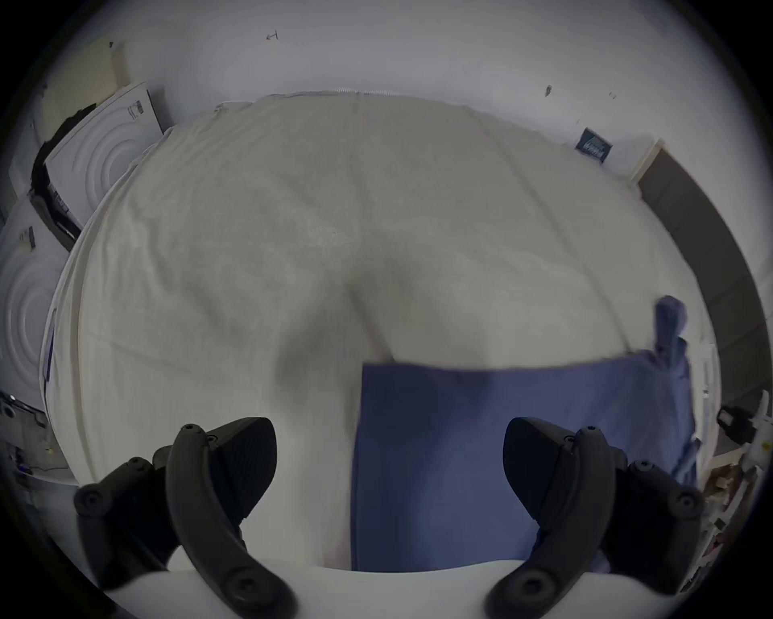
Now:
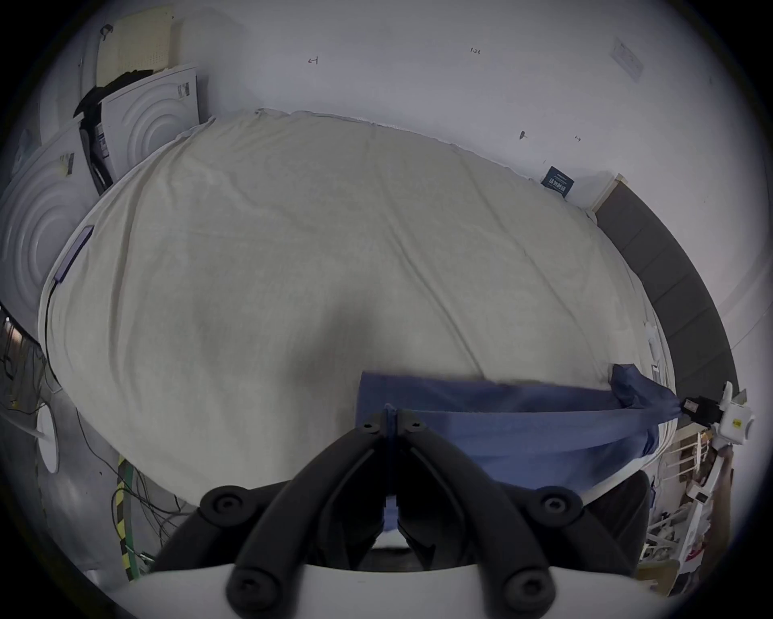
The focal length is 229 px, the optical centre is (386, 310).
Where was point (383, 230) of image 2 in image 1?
[363, 327]
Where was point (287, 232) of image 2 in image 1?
[183, 362]
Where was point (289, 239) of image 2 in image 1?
[186, 383]
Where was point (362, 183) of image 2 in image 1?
[322, 195]
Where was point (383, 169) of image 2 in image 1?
[366, 155]
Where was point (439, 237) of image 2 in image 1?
[491, 310]
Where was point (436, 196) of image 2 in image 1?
[468, 196]
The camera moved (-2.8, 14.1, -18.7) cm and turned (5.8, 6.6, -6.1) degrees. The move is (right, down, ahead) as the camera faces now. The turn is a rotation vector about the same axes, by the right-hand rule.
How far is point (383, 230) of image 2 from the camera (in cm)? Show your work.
Match in image 1: (363, 327)
Lens distortion: small
With the camera's turn undone = (363, 327) rotated by (-5.8, -6.6, 6.1) degrees = (332, 347)
Parallax in y = 347 - 230 = 117 px
Pixels from centre = 347 - 310 = 37 px
Depth = (focal length × move down - pixels from centre × move ahead) / parallax = (229 × 14.1 - 37 × (-18.7)) / 117 = (3228.9 - (-691.9)) / 117 = 3920.8 / 117 = 33.5 cm
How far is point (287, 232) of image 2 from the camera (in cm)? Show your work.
Match in image 1: (183, 362)
Lens distortion: too large to triangulate
Estimated depth ≈ 28.6 cm
